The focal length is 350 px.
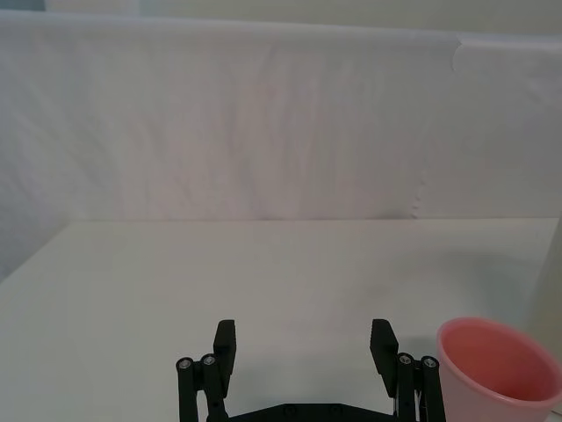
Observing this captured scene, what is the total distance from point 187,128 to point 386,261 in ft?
1.171

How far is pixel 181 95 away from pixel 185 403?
0.459 m

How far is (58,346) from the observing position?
33.9 cm

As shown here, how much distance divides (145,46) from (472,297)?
1.778 ft

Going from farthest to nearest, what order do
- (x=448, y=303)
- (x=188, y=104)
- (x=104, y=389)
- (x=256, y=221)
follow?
(x=256, y=221) > (x=188, y=104) > (x=448, y=303) > (x=104, y=389)

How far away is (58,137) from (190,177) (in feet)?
0.659

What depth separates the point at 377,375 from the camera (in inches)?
12.73

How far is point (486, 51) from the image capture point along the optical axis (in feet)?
1.700

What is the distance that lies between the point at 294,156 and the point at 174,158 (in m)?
0.191

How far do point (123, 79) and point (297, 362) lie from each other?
0.437 m

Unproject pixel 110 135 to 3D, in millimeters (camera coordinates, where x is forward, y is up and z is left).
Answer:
(523, 114, 263)

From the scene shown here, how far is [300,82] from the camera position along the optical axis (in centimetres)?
51.3

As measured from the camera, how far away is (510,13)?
579mm

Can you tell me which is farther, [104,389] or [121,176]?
[121,176]

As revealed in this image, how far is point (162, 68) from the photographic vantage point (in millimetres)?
486

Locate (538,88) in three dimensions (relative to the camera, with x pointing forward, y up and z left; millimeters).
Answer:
(553, 197, -408)

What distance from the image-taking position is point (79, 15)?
45.0 centimetres

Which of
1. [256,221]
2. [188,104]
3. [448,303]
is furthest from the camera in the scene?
[256,221]

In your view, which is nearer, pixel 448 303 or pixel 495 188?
pixel 448 303

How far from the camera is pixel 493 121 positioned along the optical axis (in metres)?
0.570

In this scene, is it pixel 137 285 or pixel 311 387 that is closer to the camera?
pixel 311 387

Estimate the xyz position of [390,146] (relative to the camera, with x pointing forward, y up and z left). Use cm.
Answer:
(57.1, 10.6, -17.4)

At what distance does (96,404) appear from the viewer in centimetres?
28.4
